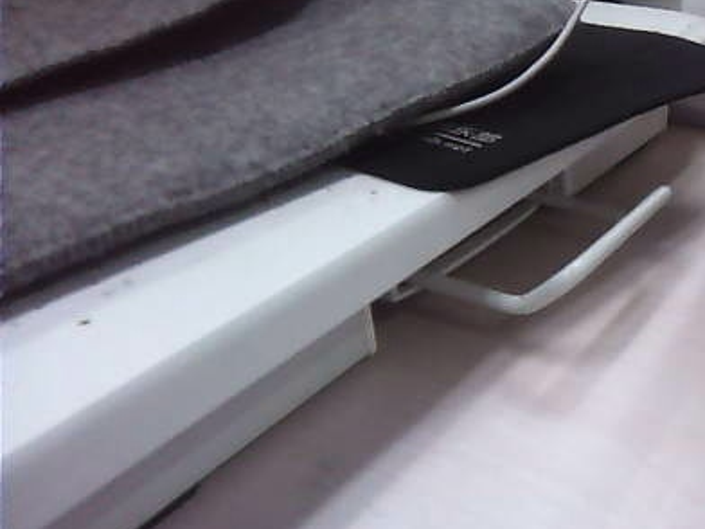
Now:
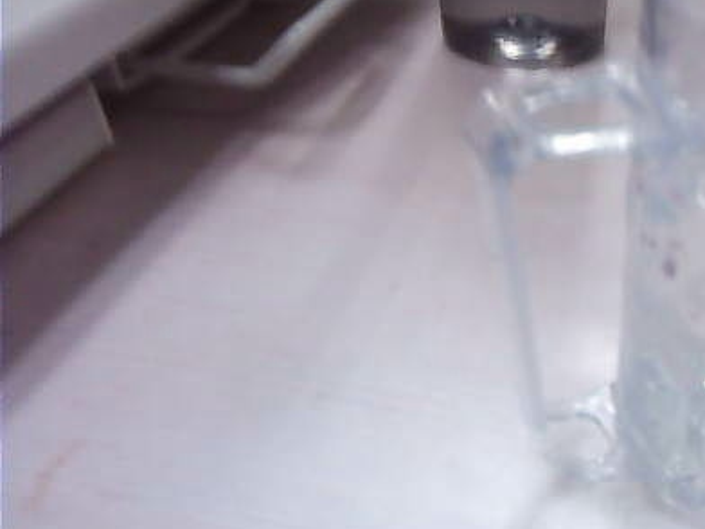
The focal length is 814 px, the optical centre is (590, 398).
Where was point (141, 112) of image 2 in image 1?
[406, 311]
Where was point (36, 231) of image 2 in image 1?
[280, 441]
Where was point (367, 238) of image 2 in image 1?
[599, 506]
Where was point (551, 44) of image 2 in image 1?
out of view
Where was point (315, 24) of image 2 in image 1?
[593, 258]
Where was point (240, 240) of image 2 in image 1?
[467, 486]
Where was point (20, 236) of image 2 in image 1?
[264, 445]
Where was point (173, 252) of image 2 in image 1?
[399, 491]
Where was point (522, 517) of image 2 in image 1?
out of view
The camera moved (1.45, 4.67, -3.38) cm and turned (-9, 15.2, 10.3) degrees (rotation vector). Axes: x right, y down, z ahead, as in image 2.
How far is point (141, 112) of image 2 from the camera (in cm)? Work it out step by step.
Same point in image 1: (406, 311)
Lens distortion: small
Without the rotation = (406, 311) rotated by (9, -15.2, -10.3) degrees = (122, 222)
Disparity in y = 222 - 112 = 110 px
Pixels from centre = 222 - 398 = -176 px
Depth = (focal length * move down - pixels from centre * move ahead) / disparity = (814 * 4.67 - (-176) * (-3.38)) / 110 = (3801.38 - 594.88) / 110 = 3206.5 / 110 = 29.1 cm
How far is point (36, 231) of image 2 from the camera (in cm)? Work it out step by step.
Same point in image 1: (280, 441)
Lens distortion: small
Without the rotation = (280, 441) rotated by (9, -15.2, -10.3) degrees = (3, 394)
Disparity in y = 394 - 231 = 163 px
Pixels from centre = 394 - 398 = -4 px
Depth = (focal length * move down - pixels from centre * move ahead) / disparity = (814 * 4.67 - (-4) * (-3.38)) / 163 = (3801.38 - 13.52) / 163 = 3787.86 / 163 = 23.2 cm
